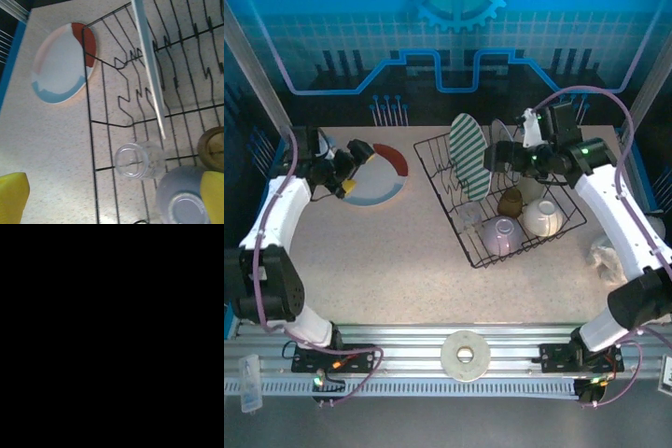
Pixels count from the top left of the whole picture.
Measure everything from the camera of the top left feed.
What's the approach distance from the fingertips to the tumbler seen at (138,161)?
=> 151mm.
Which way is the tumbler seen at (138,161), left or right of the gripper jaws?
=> Right.
